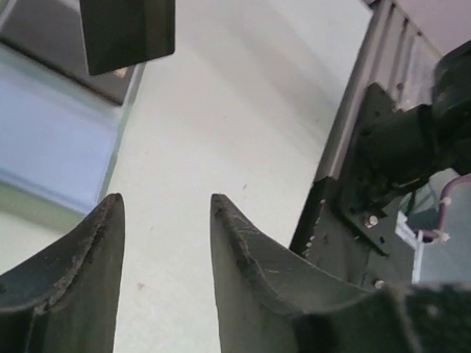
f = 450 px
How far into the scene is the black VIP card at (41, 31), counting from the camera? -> approx. 11.0 inches
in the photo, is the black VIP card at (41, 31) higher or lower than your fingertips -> higher
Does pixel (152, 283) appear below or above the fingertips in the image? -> below
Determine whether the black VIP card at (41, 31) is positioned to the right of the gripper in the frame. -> no
